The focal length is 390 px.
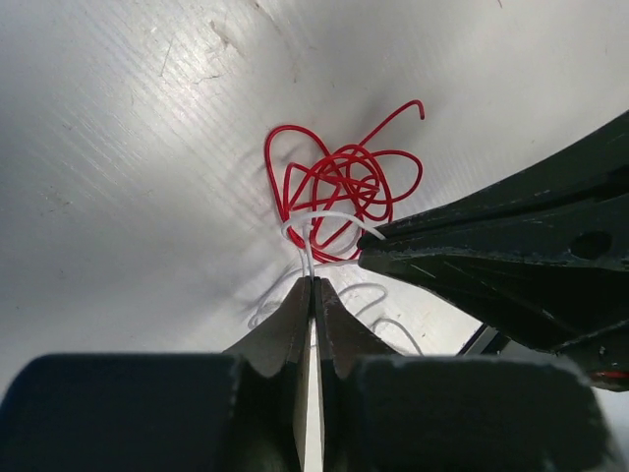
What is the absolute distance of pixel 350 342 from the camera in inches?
3.33

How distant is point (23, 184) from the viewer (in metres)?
0.117

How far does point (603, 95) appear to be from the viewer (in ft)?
0.835

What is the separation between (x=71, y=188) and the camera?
0.123 metres

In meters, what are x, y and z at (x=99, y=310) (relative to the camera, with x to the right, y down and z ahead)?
(-0.079, 0.025, 0.139)

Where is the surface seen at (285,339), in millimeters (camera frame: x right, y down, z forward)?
(-7, 22, 86)

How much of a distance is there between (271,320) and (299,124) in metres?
0.088

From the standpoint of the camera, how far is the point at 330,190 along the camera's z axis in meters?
0.172

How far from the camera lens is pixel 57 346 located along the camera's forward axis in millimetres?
135

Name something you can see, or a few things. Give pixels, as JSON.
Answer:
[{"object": "white strand", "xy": [306, 256]}, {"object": "white wire", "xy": [334, 213]}, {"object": "cables", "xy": [342, 185]}]

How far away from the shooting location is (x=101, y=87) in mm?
119

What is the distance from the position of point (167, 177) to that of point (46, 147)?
1.43 inches

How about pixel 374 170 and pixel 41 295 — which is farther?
pixel 374 170

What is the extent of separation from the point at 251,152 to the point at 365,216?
0.210 ft

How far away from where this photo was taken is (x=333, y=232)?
0.180m

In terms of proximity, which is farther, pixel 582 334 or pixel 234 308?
pixel 234 308

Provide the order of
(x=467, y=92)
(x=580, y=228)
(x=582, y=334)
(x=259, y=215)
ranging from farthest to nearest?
(x=467, y=92)
(x=259, y=215)
(x=582, y=334)
(x=580, y=228)
